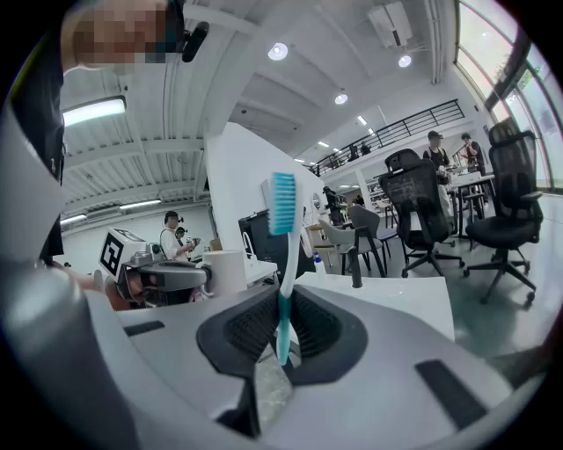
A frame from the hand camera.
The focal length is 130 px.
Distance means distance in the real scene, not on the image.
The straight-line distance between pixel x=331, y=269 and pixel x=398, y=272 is 3 feet.
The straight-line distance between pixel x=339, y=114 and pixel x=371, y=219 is 20 feet.
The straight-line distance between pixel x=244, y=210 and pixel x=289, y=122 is 17 feet.
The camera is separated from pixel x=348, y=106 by 14 feet.
